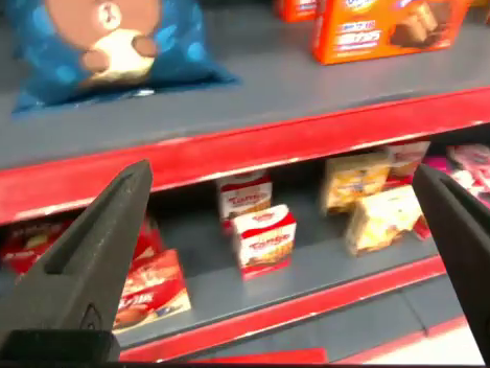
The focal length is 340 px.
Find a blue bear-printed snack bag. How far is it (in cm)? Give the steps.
Position in the image: (112, 46)
Edges: (20, 52), (203, 37)
Span in pixels = √((203 - 20)² + (52 - 37)²) = 184 px
Real span ≈ 15.7 cm
Depth = focal length · real span / span in pixels = 340 · 15.7 / 184 = 29.0 cm
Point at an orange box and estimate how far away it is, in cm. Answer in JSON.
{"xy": [372, 26], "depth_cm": 37.3}
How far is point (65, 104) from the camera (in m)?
0.320
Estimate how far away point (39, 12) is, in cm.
26.5
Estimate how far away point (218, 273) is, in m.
0.645
